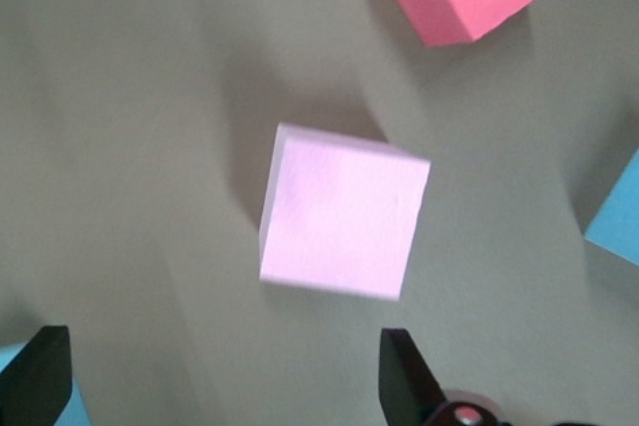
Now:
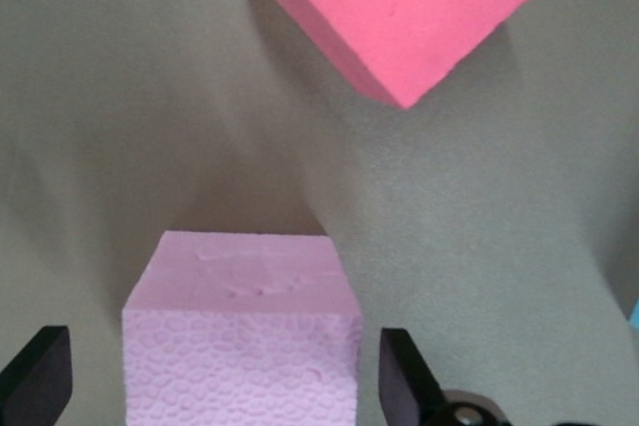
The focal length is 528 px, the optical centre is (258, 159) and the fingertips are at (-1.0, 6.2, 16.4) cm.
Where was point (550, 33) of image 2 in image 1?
[556, 26]
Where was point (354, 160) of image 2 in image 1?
[414, 94]
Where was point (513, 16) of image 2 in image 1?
[539, 2]
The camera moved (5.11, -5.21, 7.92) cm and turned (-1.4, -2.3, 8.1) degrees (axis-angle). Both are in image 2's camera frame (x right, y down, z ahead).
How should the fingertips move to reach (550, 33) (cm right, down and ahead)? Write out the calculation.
Match in image 1: (556, 26)
Lens distortion: small
Without the rotation = (556, 26) rotated by (1.4, 2.3, -8.1) degrees = (563, -35)
Disparity in y = -35 − 33 = -68 px
Pixels from centre = -35 − 159 = -194 px
Depth = (focal length × move down − pixels from centre × move ahead) / disparity = (528 × (-5.21) − (-194) × 7.92) / (-68) = (-2750.88 − (-1536.48)) / (-68) = -1214.4 / (-68) = 17.9 cm
Right of the camera ≈ 10.1 cm
Down from the camera ≈ -4.3 cm
From the fingertips = (right, down, depth) − fingertips = (10.1, -4.3, 17.9) − (-1.0, 6.2, 16.4) = (11.1, -10.5, 1.5) cm
Would closing now pinch that exact spot? no
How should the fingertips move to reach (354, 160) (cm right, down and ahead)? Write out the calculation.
Match in image 1: (414, 94)
Lens distortion: small
Without the rotation = (414, 94) rotated by (1.4, 2.3, -8.1) degrees = (426, 57)
Disparity in y = 57 − 160 = -103 px
Pixels from centre = 57 − 159 = -102 px
Depth = (focal length × move down − pixels from centre × move ahead) / disparity = (528 × (-5.21) − (-102) × 7.92) / (-103) = (-2750.88 − (-807.84)) / (-103) = -1943.04 / (-103) = 18.9 cm
Right of the camera = (x − centre x) × depth / focal length = (354 − 258) × 18.9 / 528 = 3.4 cm
Down from the camera = (y − centre y) × depth / focal length = (160 − 159) × 18.9 / 528 = 0.0 cm
From the fingertips = (right, down, depth) − fingertips = (3.4, 0.0, 18.9) − (-1.0, 6.2, 16.4) = (4.4, -6.2, 2.5) cm
Would closing now pinch that exact spot? no
